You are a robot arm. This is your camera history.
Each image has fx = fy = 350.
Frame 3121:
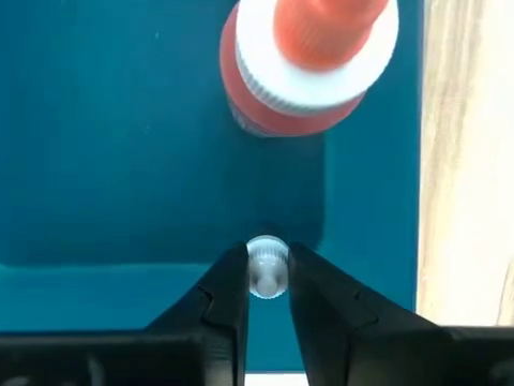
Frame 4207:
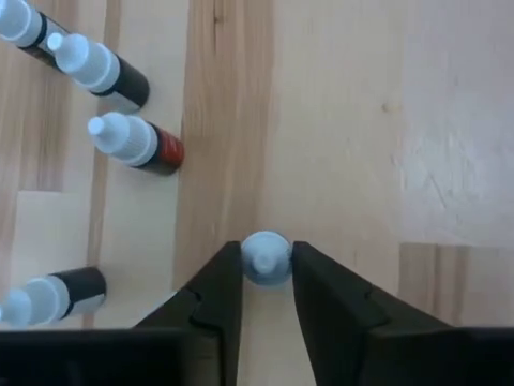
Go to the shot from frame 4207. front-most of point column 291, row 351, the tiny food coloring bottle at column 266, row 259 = the tiny food coloring bottle at column 266, row 259
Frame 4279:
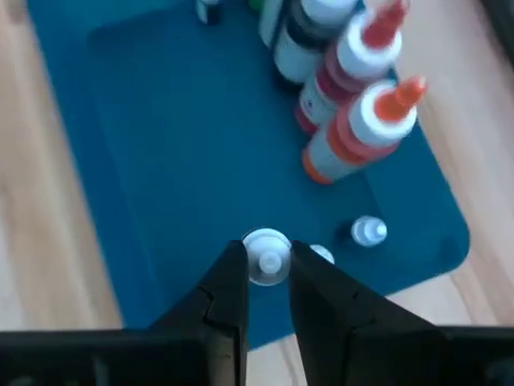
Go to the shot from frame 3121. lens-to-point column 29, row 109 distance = 15.1 cm
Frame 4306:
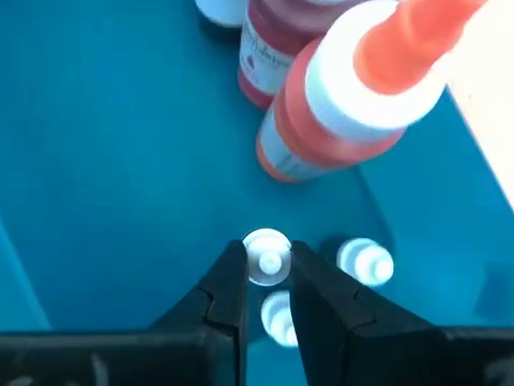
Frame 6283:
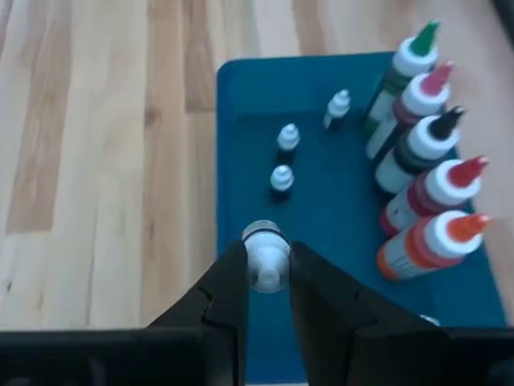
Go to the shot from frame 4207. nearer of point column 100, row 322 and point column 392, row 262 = point column 392, row 262
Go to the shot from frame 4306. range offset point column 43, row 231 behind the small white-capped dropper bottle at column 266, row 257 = 5.6 cm
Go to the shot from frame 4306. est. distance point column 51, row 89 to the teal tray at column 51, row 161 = 3.6 cm
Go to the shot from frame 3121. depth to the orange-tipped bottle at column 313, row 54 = 5.3 cm
